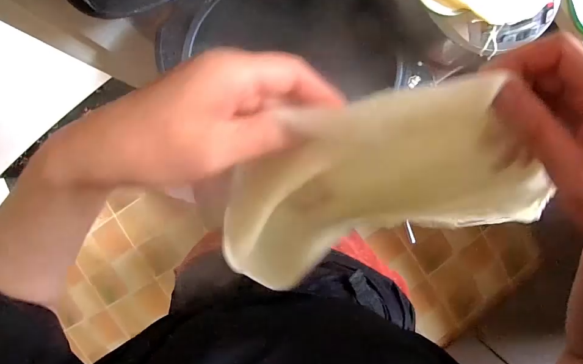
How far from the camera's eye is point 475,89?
0.165 m

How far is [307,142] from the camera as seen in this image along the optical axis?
0.203 m

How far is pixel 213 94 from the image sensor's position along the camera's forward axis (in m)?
0.176

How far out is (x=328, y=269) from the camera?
46.2cm

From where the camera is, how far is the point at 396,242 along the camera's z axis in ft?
4.425

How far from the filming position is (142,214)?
1.283 meters

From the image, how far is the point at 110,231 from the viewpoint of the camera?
1.332 metres

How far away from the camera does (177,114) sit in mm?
168

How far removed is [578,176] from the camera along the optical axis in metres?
0.148

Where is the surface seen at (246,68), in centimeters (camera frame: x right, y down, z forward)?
(-2.3, -5.7, 18.4)
